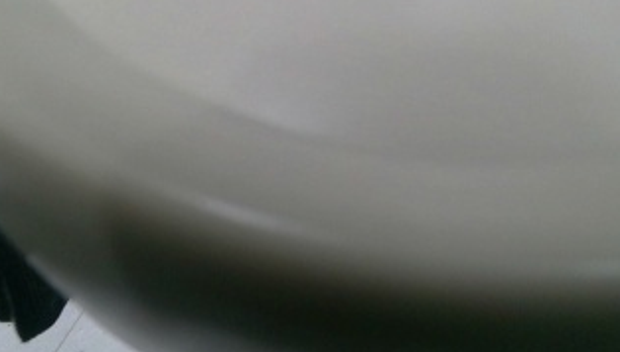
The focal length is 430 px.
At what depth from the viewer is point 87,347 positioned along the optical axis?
0.156 meters

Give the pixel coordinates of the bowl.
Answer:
[338,117]

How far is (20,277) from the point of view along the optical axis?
0.069 m

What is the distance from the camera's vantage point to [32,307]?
2.80 inches

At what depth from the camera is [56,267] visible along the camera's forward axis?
8.1cm
